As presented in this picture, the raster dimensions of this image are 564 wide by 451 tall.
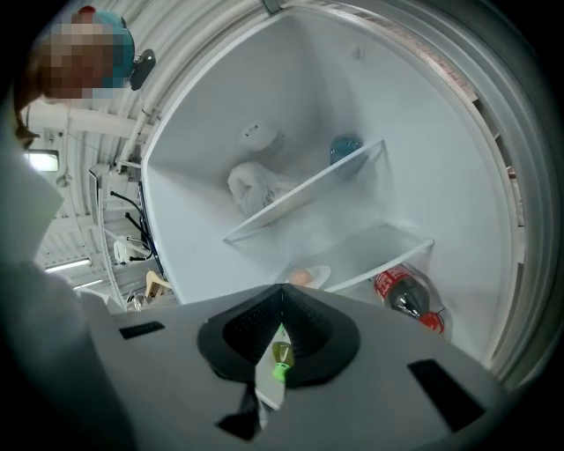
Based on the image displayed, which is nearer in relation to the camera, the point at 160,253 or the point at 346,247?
the point at 160,253

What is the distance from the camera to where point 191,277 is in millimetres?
213

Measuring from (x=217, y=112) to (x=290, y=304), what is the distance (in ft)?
1.09

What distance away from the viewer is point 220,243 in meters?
0.31

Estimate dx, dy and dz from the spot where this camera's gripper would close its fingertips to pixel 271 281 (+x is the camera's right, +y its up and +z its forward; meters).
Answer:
(-0.029, -0.137, 0.307)

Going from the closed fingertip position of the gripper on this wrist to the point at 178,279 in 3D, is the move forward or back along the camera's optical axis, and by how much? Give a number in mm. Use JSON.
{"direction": "forward", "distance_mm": 84}

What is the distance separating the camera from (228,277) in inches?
11.24

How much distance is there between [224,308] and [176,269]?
0.681 ft

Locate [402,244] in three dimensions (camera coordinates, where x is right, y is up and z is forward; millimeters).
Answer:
(329, -58, 293)

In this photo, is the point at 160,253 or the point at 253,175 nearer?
the point at 160,253

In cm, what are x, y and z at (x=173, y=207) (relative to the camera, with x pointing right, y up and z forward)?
(-23.8, 3.5, 24.1)

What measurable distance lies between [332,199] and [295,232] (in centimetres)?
19.6

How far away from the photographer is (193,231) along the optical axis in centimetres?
26.3

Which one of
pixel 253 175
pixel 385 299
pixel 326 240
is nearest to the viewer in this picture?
pixel 385 299

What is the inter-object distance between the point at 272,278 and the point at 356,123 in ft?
1.57

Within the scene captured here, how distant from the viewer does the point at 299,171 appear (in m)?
0.47

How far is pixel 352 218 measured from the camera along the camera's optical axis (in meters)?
0.46

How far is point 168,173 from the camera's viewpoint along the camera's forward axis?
255mm

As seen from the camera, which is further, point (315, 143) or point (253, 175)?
point (315, 143)

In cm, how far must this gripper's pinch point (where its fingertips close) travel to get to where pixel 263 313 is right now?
2.8

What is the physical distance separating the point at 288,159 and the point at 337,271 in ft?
1.54

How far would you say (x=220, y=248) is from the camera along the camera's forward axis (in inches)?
12.04

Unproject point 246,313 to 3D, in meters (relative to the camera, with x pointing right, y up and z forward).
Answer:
(-0.021, -0.052, 0.067)

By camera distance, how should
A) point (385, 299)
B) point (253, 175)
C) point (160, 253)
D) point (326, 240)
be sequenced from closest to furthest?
point (160, 253) → point (385, 299) → point (253, 175) → point (326, 240)

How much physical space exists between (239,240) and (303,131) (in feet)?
1.29

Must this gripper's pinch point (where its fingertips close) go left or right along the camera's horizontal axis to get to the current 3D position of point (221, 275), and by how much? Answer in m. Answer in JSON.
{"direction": "left", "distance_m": 0.130}

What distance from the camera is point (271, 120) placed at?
285 mm
